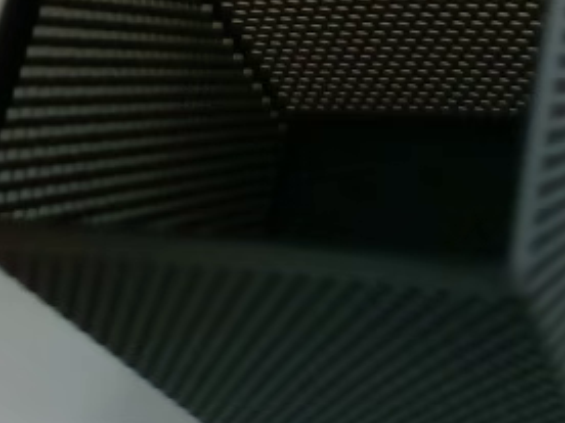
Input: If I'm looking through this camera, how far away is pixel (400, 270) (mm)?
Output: About 132 mm from the camera.
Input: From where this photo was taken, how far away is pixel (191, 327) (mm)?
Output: It's roughly 169 mm from the lens.
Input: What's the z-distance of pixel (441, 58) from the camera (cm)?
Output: Its depth is about 22.9 cm.
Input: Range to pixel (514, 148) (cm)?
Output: I'd say 24.8 cm.
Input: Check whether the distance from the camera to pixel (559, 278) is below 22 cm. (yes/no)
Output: Yes.
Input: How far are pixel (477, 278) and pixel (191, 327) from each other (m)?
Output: They're about 0.051 m apart.
